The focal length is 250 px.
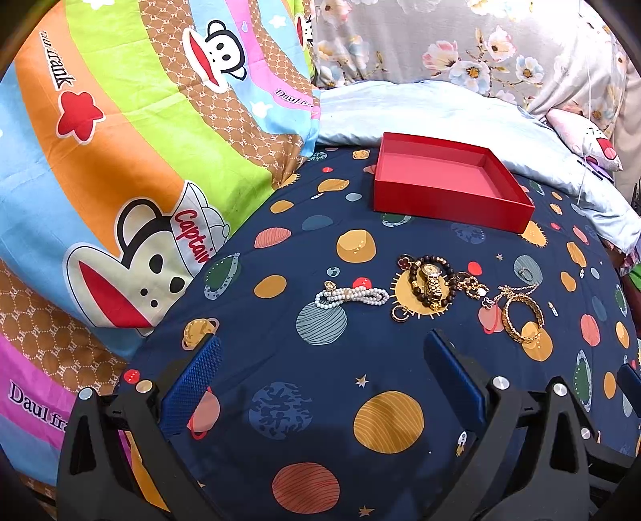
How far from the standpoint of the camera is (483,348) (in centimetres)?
18.3

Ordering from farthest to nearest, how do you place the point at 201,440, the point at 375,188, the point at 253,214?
the point at 253,214 → the point at 375,188 → the point at 201,440

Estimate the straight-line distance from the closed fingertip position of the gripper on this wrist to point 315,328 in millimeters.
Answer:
94

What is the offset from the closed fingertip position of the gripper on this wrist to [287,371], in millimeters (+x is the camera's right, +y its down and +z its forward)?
(-28, 59, 63)

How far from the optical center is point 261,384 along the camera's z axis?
7.28 inches

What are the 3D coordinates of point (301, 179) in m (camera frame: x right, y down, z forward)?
(-0.035, -0.145, 0.426)

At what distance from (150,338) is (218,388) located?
0.360ft

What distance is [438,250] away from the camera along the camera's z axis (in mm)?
273

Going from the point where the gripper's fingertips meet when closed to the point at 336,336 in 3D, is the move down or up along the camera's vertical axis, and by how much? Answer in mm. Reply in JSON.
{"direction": "down", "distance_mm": 33}

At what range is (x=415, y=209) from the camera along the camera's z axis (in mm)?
310

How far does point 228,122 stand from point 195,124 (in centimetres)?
7.7

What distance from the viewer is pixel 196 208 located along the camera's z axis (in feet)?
0.885

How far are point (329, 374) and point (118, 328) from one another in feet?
0.788

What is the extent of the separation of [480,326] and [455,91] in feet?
3.877

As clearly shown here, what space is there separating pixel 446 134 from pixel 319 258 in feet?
1.554

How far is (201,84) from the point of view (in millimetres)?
332

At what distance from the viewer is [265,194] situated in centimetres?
39.4

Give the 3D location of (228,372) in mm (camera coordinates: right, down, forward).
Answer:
(-83, 100, 193)

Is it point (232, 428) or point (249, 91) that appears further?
point (249, 91)

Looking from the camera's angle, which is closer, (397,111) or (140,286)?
(140,286)

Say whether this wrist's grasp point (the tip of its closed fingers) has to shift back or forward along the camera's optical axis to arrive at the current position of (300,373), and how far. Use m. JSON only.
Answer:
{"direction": "forward", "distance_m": 0.061}

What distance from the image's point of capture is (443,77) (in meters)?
0.853

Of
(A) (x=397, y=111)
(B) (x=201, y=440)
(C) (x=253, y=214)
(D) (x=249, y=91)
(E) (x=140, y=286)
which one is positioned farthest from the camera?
(A) (x=397, y=111)

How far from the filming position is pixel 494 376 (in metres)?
0.162

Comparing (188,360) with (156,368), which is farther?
(156,368)

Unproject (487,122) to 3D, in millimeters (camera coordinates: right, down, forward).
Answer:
(585, -484, 616)

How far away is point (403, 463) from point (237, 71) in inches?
27.26
